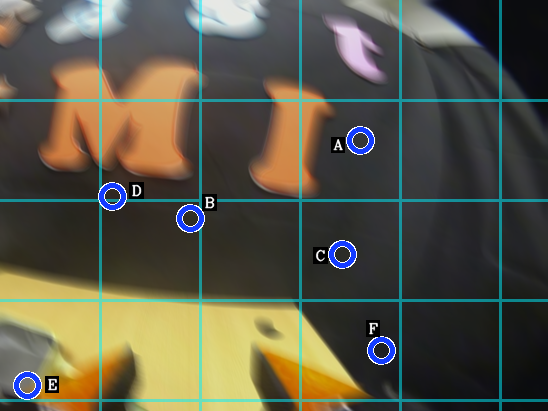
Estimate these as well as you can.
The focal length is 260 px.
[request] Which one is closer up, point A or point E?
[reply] point E
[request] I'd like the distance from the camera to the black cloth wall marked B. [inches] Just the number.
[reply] 21.8
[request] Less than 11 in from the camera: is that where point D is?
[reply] No
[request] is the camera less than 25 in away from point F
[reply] No
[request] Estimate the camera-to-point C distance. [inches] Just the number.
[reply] 27.1
